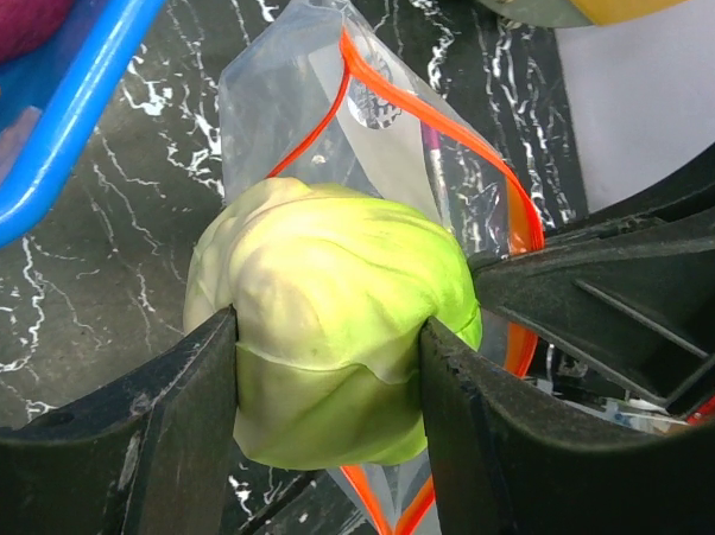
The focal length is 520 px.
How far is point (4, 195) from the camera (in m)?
0.19
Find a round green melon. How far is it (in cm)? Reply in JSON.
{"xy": [329, 311], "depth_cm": 12.4}
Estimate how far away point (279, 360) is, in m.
0.12
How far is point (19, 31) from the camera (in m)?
0.25
